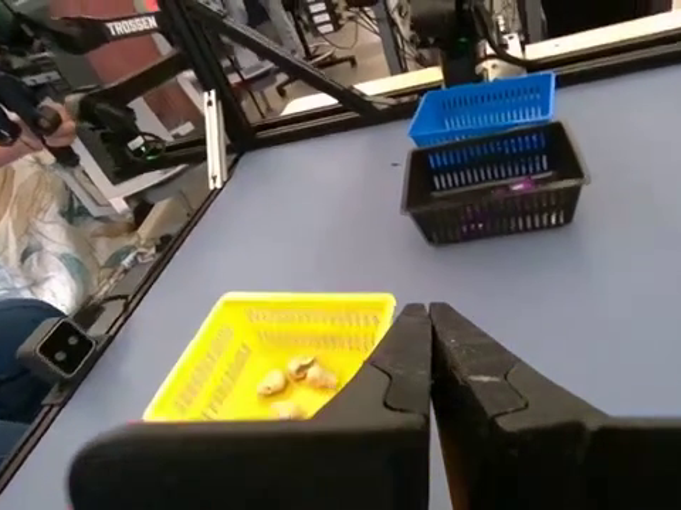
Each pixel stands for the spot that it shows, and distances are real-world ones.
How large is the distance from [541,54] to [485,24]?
6.92 inches

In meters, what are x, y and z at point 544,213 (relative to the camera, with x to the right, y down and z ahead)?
(0.175, -0.036, 0.383)

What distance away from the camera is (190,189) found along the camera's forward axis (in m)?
2.03

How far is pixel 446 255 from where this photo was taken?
16.71 inches

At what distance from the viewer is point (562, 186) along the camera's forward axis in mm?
355

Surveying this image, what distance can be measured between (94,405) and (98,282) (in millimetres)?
2183

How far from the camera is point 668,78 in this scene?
533 mm

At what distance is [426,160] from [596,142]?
191 millimetres

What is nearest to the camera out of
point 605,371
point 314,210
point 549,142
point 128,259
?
point 605,371

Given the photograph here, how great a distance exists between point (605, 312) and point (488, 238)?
128mm

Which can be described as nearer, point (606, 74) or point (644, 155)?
point (644, 155)

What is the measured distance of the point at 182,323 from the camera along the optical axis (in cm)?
48.0

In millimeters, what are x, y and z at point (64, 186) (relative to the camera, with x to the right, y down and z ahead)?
(-1231, -308, 2172)

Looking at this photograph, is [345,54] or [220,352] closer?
[220,352]

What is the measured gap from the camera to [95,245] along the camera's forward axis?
7.763 feet

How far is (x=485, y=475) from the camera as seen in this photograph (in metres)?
0.06

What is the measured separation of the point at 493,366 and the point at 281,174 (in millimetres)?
624

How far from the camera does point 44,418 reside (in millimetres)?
436

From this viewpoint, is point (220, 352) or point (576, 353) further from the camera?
point (220, 352)

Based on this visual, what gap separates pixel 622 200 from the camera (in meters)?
0.40

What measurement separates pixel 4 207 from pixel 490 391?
2547 millimetres

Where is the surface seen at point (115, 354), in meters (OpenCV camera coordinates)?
(-0.222, 0.099, 0.477)

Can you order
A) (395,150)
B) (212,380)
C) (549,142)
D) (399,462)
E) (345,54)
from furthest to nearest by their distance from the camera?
(345,54) → (395,150) → (549,142) → (212,380) → (399,462)
